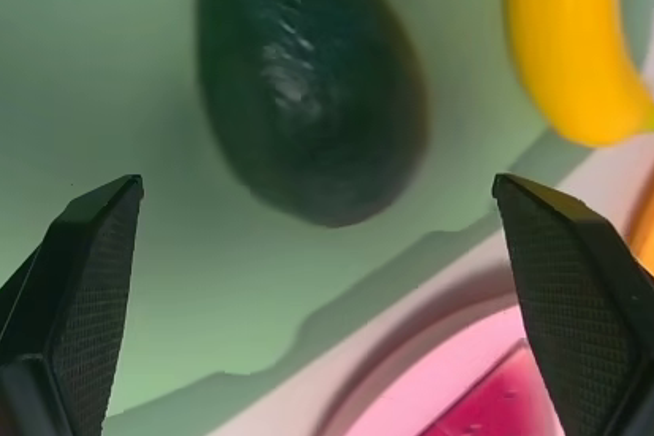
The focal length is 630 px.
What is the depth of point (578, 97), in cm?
22.1
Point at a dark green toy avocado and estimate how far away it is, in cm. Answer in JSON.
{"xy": [311, 89], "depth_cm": 15.2}
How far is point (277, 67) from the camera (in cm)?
15.0
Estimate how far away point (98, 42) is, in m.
0.177
